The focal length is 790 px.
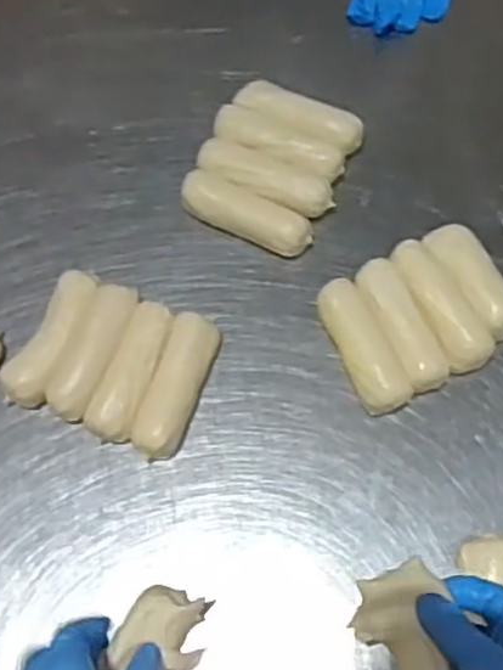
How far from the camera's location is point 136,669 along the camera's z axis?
1.521 ft

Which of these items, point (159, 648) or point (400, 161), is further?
point (400, 161)

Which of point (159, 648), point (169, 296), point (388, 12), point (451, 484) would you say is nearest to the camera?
point (159, 648)

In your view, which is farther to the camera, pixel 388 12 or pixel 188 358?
pixel 388 12

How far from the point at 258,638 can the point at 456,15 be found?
0.569m

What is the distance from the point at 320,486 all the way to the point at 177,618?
0.136 m

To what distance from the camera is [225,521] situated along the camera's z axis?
1.843 feet

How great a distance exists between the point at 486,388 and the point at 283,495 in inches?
6.69

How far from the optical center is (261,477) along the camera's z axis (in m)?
0.575

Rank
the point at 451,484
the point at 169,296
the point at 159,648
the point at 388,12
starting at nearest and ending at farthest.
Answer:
the point at 159,648 → the point at 451,484 → the point at 169,296 → the point at 388,12

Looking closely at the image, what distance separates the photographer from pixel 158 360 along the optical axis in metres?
0.581

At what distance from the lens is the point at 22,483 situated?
1.888 feet

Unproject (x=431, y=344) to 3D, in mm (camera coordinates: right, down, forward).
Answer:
(131, 7, 569)

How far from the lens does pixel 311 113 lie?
0.655 meters

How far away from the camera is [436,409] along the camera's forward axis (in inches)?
22.84

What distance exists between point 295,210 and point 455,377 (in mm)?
180

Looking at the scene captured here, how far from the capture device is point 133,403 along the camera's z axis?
567 mm

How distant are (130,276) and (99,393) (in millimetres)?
112

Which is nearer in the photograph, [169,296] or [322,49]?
[169,296]

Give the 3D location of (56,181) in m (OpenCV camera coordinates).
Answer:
(-0.164, -0.129, 0.675)

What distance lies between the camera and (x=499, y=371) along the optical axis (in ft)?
1.913

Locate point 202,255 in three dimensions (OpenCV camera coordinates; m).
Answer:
(-0.040, -0.064, 0.649)

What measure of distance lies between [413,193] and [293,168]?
102 millimetres
